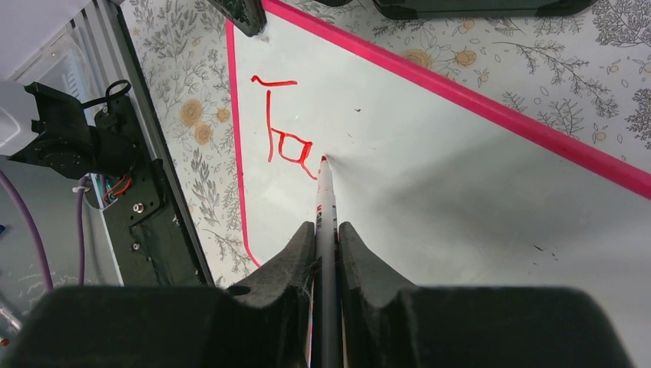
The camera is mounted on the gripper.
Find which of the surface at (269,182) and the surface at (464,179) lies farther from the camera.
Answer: The surface at (269,182), I'd say.
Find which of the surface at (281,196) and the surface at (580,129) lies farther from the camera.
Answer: The surface at (580,129), I'd say.
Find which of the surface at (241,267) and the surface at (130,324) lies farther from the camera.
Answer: The surface at (241,267), I'd say.
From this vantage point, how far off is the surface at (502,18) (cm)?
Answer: Looks like 34.1 cm.
